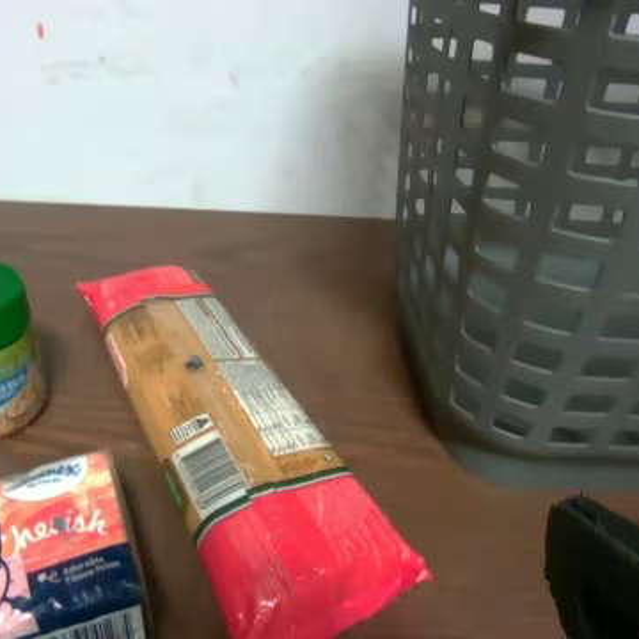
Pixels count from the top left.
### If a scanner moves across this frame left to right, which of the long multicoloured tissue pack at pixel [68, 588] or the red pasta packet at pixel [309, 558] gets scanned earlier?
the long multicoloured tissue pack

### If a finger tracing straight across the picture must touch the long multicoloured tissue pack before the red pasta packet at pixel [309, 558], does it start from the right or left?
left

